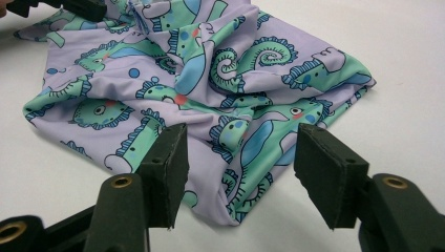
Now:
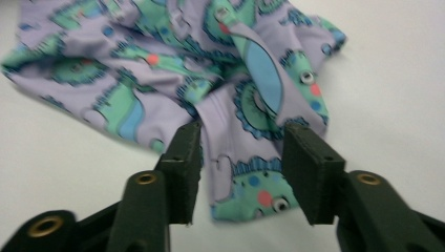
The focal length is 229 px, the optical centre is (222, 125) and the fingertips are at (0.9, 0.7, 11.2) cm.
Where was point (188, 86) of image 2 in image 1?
[223, 126]
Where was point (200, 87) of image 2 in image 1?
[237, 127]
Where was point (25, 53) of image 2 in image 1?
[49, 94]
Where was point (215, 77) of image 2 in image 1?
[248, 116]
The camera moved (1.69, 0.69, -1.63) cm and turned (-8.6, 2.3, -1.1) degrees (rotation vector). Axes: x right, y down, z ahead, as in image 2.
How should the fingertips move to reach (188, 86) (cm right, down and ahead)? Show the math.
Same point in image 1: (223, 126)
Lens distortion: small
Corrected for the turn = (223, 126) rotated by (8.6, -2.3, 1.1) degrees = (214, 91)
Shift in x = 214 - 188 = 26 px
Pixels from centre = 214 - 222 = -8 px
Depth = (focal length * move right - pixels from centre * move ahead) / shift = (229 * 1.69 - (-8) * (-1.63)) / 26 = (387.01 - 13.04) / 26 = 373.97 / 26 = 14.4 cm
Right of the camera = (x - centre x) * depth / focal length = (188 - 222) * 14.4 / 229 = -2.1 cm
Down from the camera = (y - centre y) * depth / focal length = (86 - 125) * 14.4 / 229 = -2.5 cm
From the fingertips = (right, down, depth) - fingertips = (-2.1, -2.5, 14.4) - (0.9, 0.7, 11.2) = (-3.0, -3.2, 3.2) cm
If I closed now, would that point be between the fingertips? no
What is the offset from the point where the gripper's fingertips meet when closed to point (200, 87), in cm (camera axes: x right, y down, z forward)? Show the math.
Same point in image 1: (237, 127)
Lens distortion: small
Corrected for the turn = (237, 127) rotated by (8.6, -2.3, 1.1) degrees = (228, 93)
Shift in x = 228 - 200 = 28 px
Pixels from centre = 228 - 222 = 6 px
Depth = (focal length * move right - pixels from centre * move ahead) / shift = (229 * 1.69 - 6 * (-1.63)) / 28 = (387.01 - (-9.78)) / 28 = 396.79 / 28 = 14.2 cm
Right of the camera = (x - centre x) * depth / focal length = (200 - 222) * 14.2 / 229 = -1.4 cm
Down from the camera = (y - centre y) * depth / focal length = (87 - 125) * 14.2 / 229 = -2.4 cm
From the fingertips = (right, down, depth) - fingertips = (-1.4, -2.4, 14.2) - (0.9, 0.7, 11.2) = (-2.3, -3.1, 3.0) cm
If I closed now, would that point be between the fingertips? no
